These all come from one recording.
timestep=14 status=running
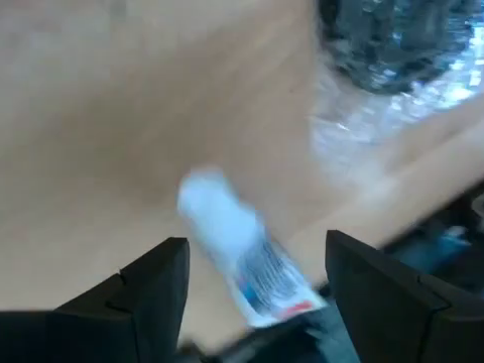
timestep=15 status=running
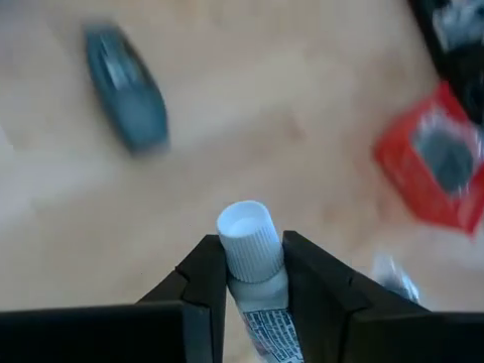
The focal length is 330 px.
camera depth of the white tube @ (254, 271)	9.4 centimeters
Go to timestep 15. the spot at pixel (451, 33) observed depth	48.2 centimeters
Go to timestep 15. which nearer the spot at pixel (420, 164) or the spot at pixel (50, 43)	The spot at pixel (50, 43)
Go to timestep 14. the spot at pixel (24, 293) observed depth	11.6 centimeters
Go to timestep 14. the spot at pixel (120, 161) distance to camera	10.5 centimeters
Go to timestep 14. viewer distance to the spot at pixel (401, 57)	11.8 centimeters
